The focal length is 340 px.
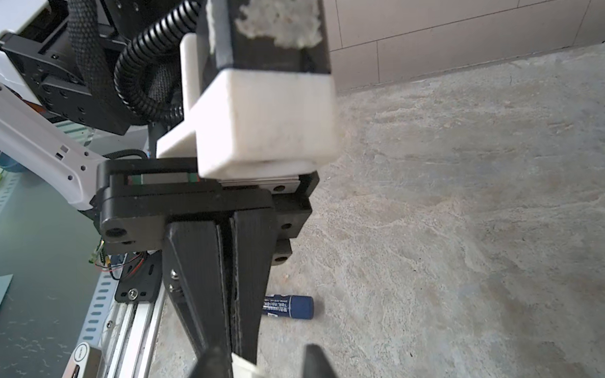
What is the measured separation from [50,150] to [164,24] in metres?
0.34

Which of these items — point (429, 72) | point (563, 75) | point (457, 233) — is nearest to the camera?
point (457, 233)

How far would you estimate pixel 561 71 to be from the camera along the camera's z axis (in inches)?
22.12

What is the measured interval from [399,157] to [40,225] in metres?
0.68

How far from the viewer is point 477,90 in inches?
22.61

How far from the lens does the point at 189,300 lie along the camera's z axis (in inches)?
5.11

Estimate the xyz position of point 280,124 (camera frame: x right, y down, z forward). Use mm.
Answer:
(-6, -14, 78)

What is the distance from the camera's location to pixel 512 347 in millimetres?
391

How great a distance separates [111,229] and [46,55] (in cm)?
11.5

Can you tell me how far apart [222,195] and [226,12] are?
80 millimetres

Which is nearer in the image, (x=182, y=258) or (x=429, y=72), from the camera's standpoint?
(x=182, y=258)

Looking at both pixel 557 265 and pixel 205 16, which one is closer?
pixel 205 16

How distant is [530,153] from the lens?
0.50 m

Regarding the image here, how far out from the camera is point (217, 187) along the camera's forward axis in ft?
0.47

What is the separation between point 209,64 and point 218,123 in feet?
0.05

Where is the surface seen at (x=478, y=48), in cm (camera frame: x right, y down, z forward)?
(30.3, -23.2, 64.4)

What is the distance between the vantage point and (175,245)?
129 millimetres

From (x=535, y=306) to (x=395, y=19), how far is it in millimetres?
439

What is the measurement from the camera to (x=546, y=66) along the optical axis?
572 millimetres

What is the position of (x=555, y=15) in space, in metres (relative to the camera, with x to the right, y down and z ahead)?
(0.396, -0.262, 0.601)

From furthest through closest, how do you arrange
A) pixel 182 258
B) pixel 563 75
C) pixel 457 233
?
pixel 563 75, pixel 457 233, pixel 182 258

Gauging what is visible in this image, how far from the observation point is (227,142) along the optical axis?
7.4 cm

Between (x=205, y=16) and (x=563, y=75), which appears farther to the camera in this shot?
(x=563, y=75)
